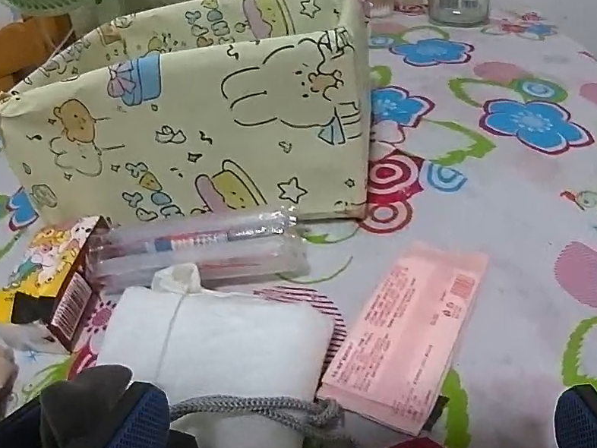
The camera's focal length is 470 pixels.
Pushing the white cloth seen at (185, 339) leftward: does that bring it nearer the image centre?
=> No
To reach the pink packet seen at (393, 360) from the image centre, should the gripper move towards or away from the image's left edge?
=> Away from
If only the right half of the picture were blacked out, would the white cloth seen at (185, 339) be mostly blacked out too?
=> No
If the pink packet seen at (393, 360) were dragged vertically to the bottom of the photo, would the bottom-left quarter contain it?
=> No
